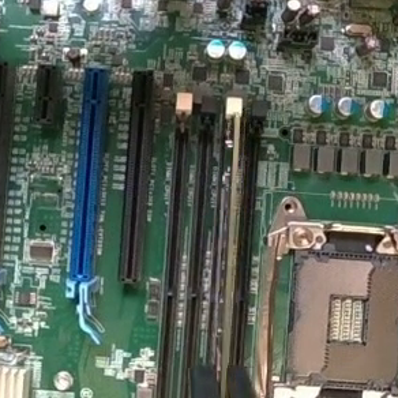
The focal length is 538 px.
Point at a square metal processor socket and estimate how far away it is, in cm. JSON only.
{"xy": [342, 315], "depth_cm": 23.4}
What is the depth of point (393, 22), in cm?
23.8
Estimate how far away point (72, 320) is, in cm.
23.4
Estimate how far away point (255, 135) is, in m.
0.23
